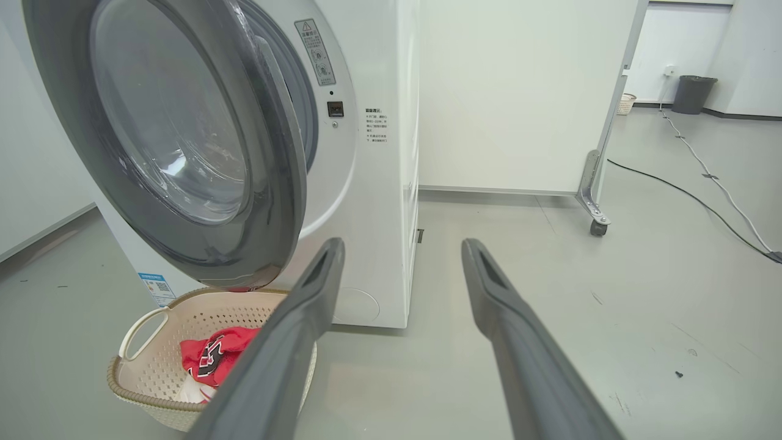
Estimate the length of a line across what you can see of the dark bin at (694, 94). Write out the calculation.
Physical span ≈ 22.6 cm
Edges: (677, 90), (706, 98)
Apparent span = sqrt((706 - 677)^2 + (98 - 90)^2) = 30 px
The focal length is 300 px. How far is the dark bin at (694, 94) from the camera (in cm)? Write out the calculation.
Depth = focal length * physical span / apparent span = 300 * 22.6 / 30 = 226.0 cm
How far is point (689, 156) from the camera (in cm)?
156.3
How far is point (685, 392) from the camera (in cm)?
51.4
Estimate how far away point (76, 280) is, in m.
0.83
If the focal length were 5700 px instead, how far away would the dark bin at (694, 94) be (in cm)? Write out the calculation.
Depth = focal length * physical span / apparent span = 5700 * 22.6 / 30 = 4294.0 cm
